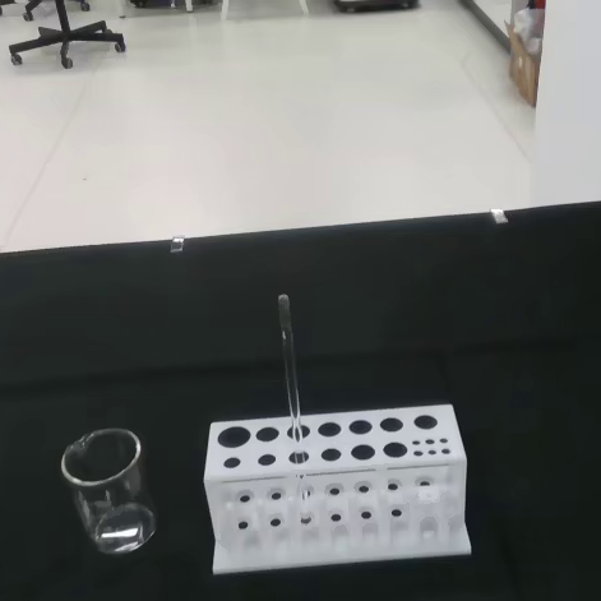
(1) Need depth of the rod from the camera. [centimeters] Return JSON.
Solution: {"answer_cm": 66.3}
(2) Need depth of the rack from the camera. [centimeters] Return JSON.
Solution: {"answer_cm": 69.8}
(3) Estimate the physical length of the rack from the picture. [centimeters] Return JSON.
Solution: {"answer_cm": 22.8}
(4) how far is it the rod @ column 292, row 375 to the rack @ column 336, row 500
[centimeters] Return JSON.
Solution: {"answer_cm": 12.6}
